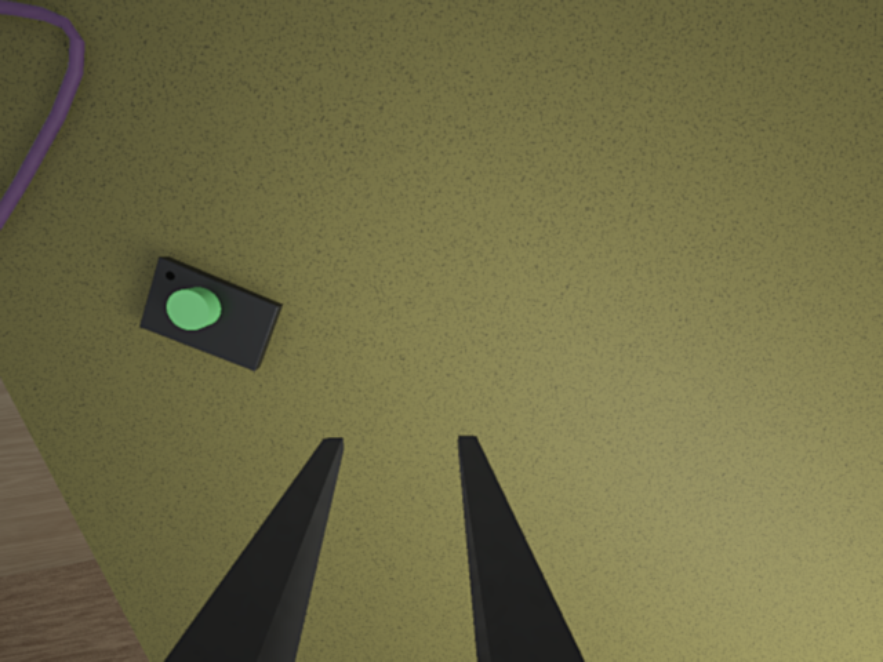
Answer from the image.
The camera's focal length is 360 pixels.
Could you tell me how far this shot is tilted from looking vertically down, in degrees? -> 15°
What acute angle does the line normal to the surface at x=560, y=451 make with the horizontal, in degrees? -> 90°
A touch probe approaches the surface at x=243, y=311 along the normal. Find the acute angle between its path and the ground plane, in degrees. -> 90°
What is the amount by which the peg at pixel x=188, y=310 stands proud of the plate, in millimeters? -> 12 millimeters
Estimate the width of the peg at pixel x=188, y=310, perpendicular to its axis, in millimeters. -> 24 millimeters
